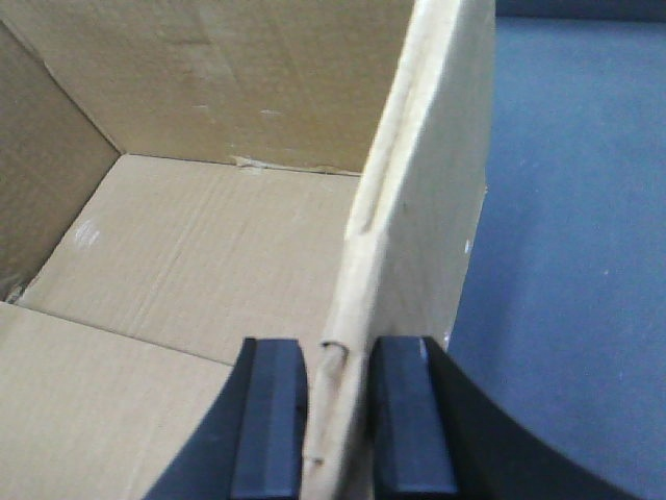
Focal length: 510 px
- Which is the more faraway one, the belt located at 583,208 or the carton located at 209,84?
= belt
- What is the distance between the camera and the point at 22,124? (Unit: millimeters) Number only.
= 357
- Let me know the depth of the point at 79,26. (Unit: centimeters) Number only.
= 31.8
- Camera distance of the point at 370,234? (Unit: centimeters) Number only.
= 10.5
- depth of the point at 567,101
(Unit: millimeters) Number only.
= 643
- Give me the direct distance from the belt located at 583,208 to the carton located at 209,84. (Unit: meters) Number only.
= 0.411
